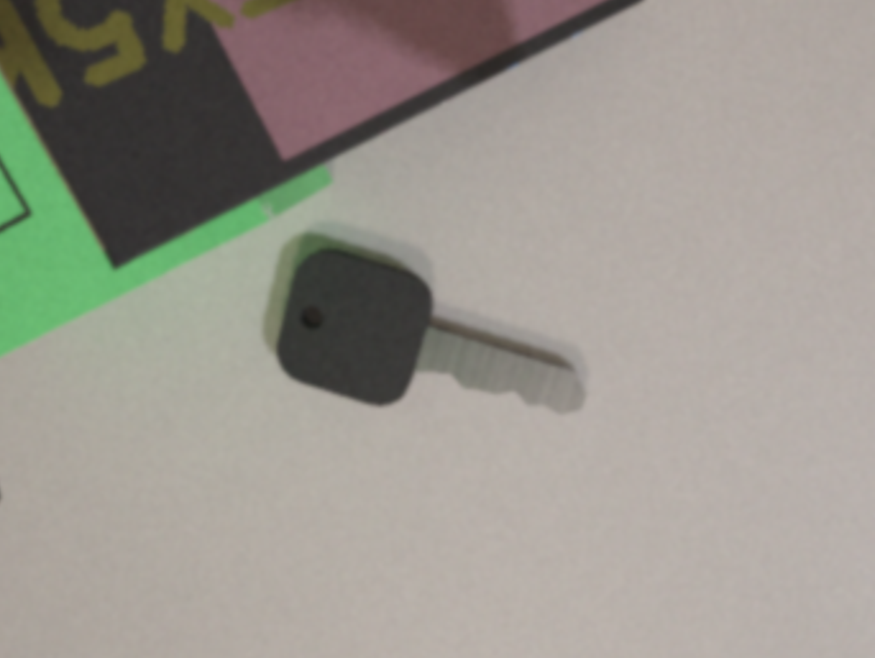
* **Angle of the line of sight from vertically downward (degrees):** 18
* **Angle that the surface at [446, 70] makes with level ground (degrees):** 34
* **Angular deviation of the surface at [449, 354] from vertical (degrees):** 90
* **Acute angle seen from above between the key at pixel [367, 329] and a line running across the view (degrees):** 16
